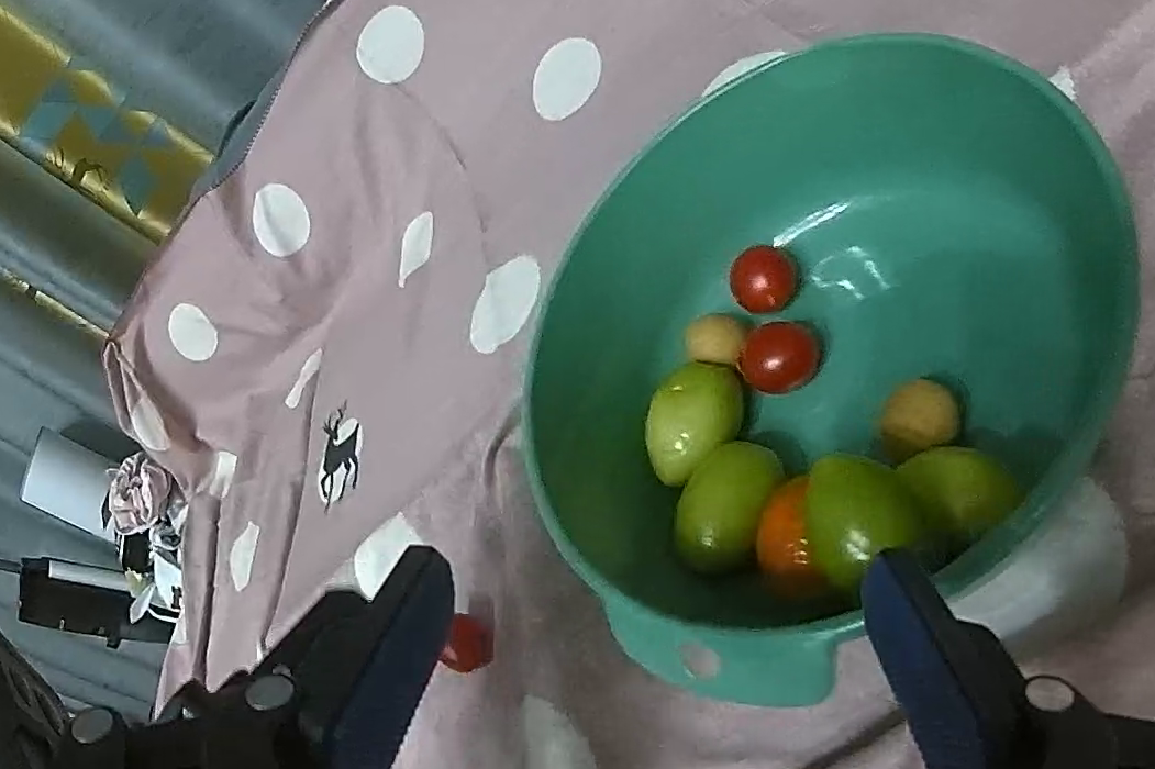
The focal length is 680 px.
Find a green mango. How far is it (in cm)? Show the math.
Location: (723, 500)
Edge pixels: (697, 572), (749, 442)
Span in pixels = √((749 - 697)² + (572 - 442)²) = 140 px
Physical span ≈ 4.9 cm
Distance from the camera = focal length · physical span / span in pixels = 680 · 4.9 / 140 = 23.8 cm
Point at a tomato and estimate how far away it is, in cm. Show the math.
Location: (766, 277)
Edge pixels: (730, 279), (797, 279)
Span in pixels = 797 - 730 = 67 px
Physical span ≈ 2.7 cm
Distance from the camera = focal length · physical span / span in pixels = 680 · 2.7 / 67 = 27.4 cm
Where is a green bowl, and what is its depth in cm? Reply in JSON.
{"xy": [948, 208], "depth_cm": 24.0}
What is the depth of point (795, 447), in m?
0.249
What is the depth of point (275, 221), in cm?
56.7
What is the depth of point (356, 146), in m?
0.545
